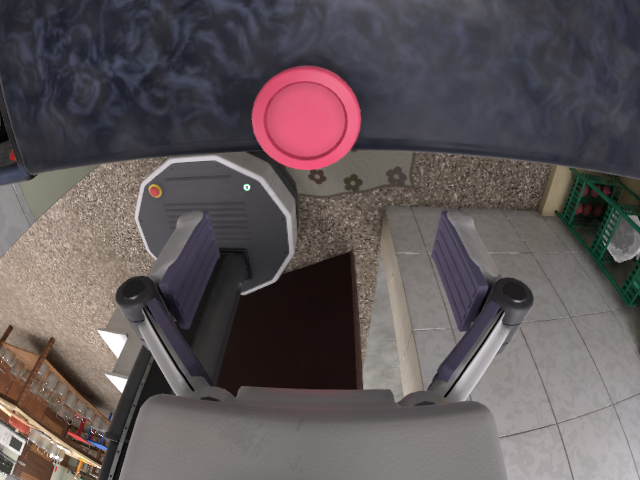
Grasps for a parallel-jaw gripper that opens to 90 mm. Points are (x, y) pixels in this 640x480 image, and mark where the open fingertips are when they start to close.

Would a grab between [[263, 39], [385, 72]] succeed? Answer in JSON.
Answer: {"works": false, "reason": "slips"}

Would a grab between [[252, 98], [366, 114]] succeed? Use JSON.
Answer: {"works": true}

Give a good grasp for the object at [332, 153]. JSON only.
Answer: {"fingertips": [[251, 95], [365, 125]]}

